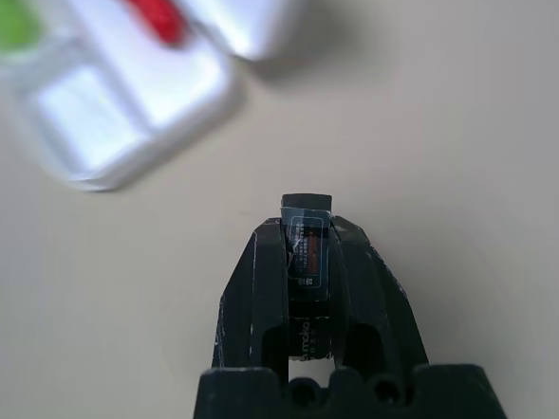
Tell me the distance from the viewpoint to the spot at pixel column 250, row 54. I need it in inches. About 6.0 inches from the camera.
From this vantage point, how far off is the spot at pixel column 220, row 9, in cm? Depth: 15.5 centimeters.
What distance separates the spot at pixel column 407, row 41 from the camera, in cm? The spot at pixel column 407, row 41 sits about 17.4 centimeters away.
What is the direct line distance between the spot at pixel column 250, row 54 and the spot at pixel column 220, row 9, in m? They're about 0.025 meters apart.
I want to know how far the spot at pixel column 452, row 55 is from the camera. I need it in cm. Maybe 17.2 centimeters.
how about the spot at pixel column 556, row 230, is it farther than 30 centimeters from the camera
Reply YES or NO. NO
